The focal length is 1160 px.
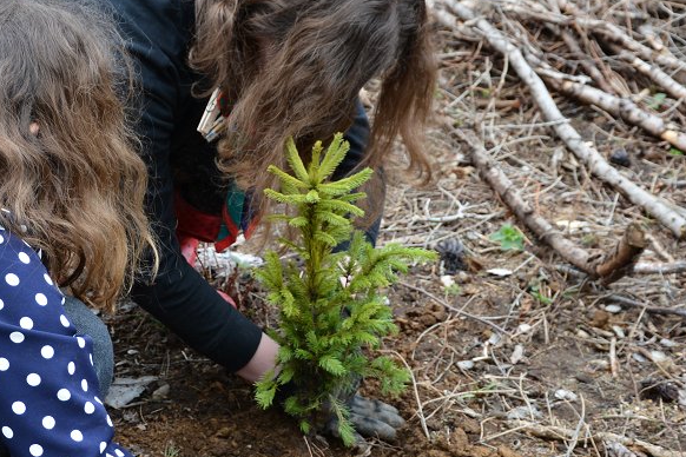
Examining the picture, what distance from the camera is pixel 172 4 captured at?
99.2 inches

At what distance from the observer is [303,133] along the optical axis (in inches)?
98.6

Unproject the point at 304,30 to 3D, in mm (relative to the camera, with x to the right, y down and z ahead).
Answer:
(-79, -400, 2353)

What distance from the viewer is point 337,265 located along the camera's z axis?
275cm

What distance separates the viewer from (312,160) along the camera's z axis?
2491 millimetres

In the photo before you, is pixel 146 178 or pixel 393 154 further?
pixel 393 154

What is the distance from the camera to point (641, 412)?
3123mm

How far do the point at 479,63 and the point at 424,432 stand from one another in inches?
75.0

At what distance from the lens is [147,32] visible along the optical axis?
249 centimetres

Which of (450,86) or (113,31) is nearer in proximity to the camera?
(113,31)

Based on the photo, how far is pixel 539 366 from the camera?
3271 millimetres

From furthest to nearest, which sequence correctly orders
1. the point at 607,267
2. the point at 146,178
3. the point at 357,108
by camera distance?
the point at 607,267
the point at 357,108
the point at 146,178

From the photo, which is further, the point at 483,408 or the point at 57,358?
the point at 483,408

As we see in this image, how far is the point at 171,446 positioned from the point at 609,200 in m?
1.77

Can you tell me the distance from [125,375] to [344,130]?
3.29 ft

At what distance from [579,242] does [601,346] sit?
439 mm

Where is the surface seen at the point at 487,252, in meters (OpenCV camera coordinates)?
(0.44, 0.08, 3.68)

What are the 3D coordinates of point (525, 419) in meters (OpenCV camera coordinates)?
(0.47, 0.50, 3.08)

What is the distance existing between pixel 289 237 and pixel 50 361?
35.7 inches

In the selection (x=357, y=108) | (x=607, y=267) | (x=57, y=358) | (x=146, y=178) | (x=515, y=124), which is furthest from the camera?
(x=515, y=124)

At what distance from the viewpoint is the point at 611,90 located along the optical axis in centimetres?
429

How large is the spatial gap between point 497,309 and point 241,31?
139cm

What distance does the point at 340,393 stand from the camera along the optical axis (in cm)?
287
